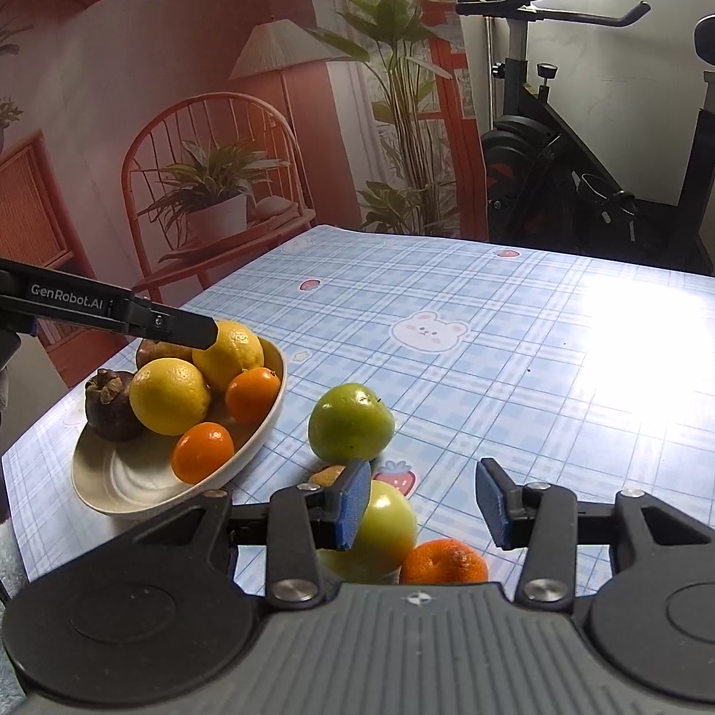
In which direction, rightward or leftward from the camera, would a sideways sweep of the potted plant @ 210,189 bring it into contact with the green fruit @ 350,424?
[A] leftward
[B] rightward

B

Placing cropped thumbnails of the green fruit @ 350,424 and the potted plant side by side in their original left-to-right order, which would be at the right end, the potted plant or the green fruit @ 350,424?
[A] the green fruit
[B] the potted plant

A

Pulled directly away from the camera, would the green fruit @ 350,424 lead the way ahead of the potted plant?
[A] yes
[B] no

B

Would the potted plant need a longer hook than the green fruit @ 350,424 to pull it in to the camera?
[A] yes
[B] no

A

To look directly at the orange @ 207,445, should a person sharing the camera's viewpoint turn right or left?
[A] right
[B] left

B

